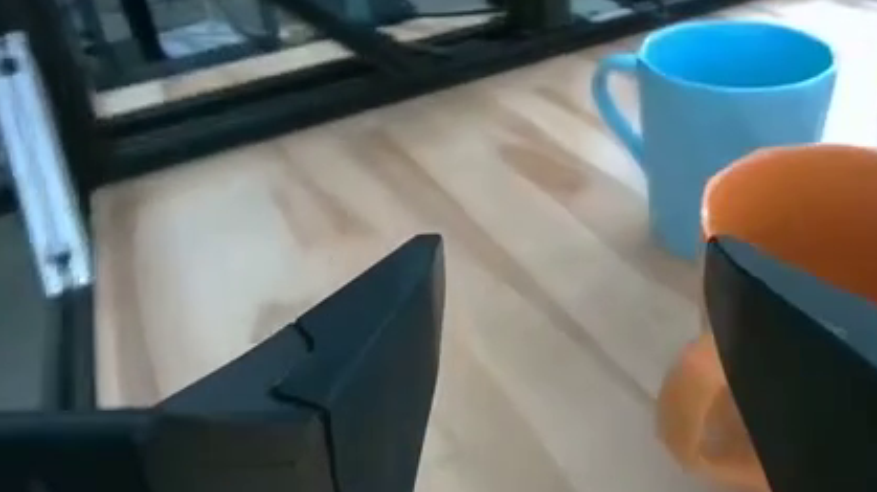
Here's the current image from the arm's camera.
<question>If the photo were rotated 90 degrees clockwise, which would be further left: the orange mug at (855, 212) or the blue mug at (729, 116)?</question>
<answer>the orange mug</answer>
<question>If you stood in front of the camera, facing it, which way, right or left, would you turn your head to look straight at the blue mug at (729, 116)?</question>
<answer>left</answer>
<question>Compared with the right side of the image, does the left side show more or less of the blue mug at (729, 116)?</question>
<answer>less</answer>
